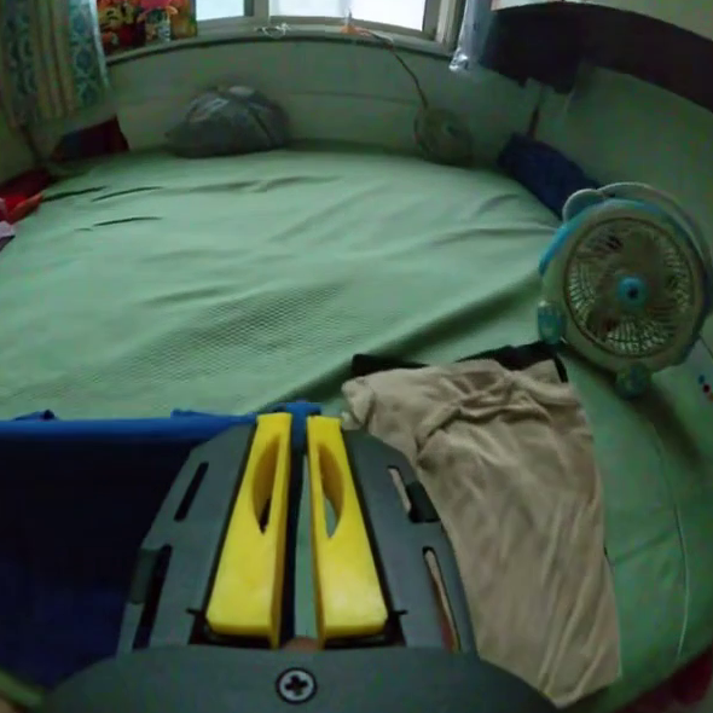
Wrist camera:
[INFO] lens-to-spot at pixel (555,328) distance (centimeters): 60.5
[INFO] the spot at pixel (400,314) depth value (centimeters): 57.7
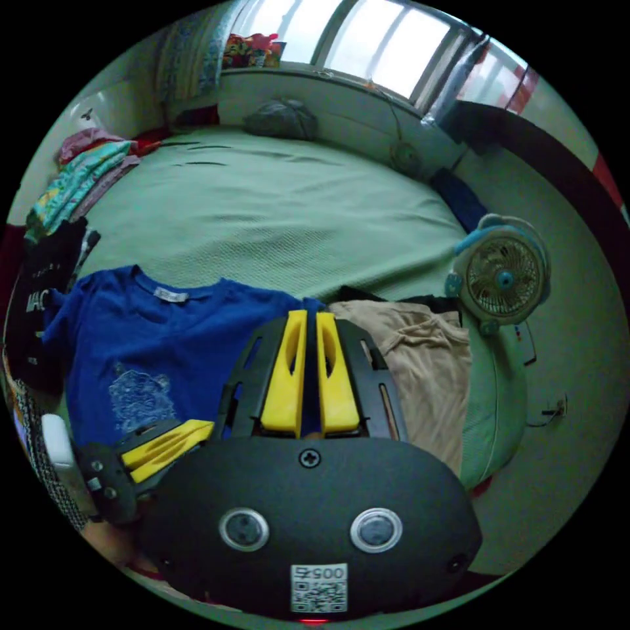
[INFO] lens-to-spot at pixel (415,247) distance (centimeters): 54.2
[INFO] the spot at pixel (280,224) depth value (centimeters): 42.5
